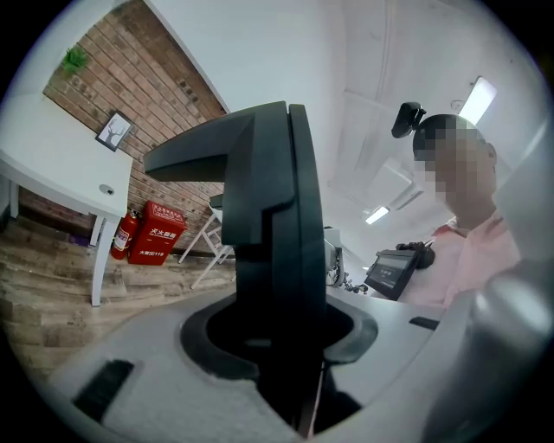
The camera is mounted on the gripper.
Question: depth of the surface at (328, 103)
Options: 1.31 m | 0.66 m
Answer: 1.31 m

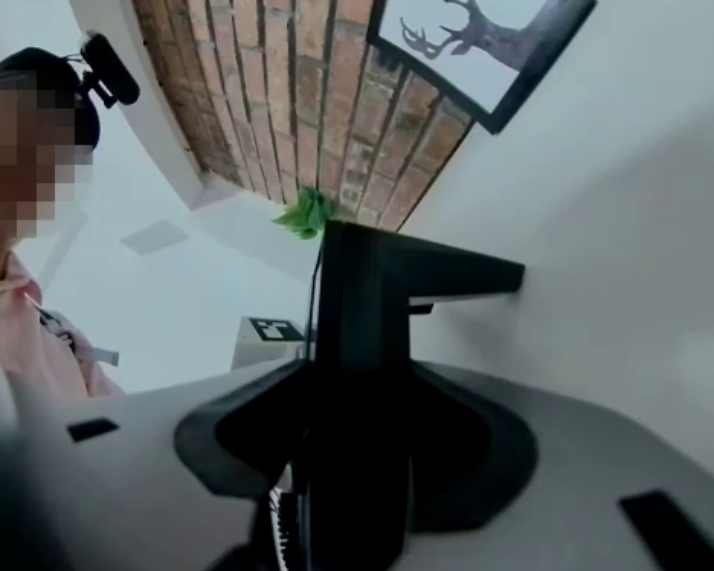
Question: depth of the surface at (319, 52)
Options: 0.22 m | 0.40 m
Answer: 0.22 m

